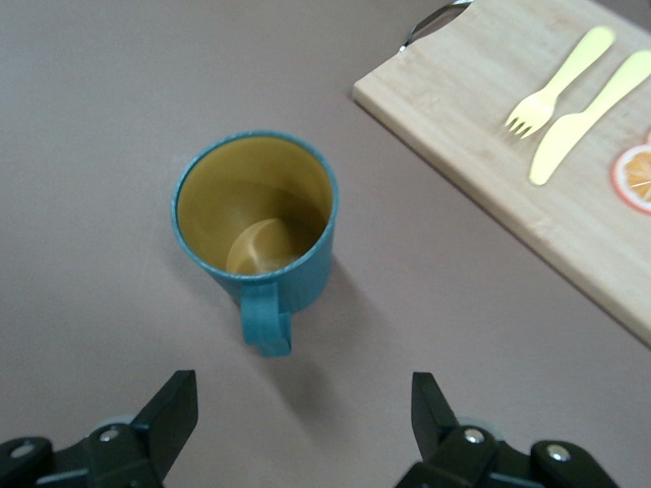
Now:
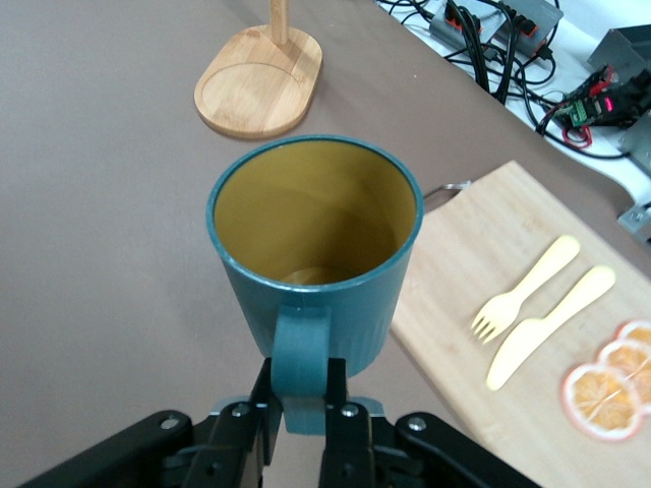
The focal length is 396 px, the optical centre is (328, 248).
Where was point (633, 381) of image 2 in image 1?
out of view
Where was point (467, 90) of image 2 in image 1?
out of view
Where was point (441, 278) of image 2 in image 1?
[464, 89]
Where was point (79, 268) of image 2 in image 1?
[68, 142]
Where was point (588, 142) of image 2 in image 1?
out of view
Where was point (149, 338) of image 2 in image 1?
[158, 195]
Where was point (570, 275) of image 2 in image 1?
[605, 66]
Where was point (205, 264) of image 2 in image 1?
[204, 118]
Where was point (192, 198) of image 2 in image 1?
[175, 57]
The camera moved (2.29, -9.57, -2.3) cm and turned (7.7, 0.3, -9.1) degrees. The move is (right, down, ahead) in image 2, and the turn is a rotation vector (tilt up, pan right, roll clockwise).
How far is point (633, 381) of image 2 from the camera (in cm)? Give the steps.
In image 1: out of view, so can't triangulate
Estimated depth: about 32.4 cm
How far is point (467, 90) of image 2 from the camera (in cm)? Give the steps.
In image 1: out of view, so can't triangulate
Estimated depth: about 53.0 cm
